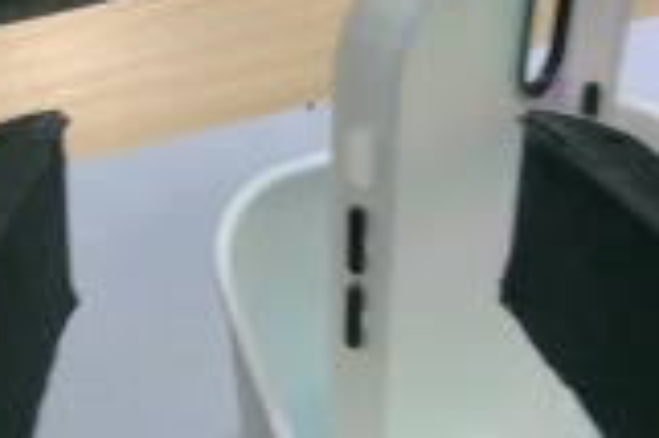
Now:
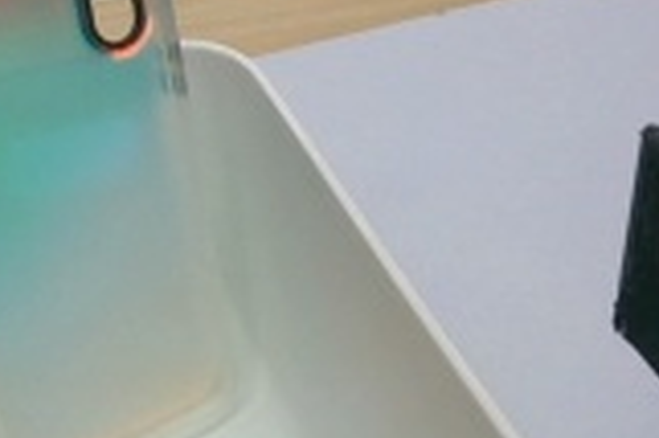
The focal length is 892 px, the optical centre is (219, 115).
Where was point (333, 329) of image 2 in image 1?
out of view
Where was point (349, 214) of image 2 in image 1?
out of view
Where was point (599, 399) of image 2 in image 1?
out of view
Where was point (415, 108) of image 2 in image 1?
out of view
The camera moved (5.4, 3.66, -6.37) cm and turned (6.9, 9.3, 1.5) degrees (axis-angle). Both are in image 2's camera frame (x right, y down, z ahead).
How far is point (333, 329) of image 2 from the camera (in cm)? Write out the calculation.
In image 1: out of view, so can't triangulate
Depth by eye ≈ 22.3 cm
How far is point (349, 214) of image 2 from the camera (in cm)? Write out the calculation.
In image 1: out of view, so can't triangulate
Depth by eye ≈ 20.4 cm
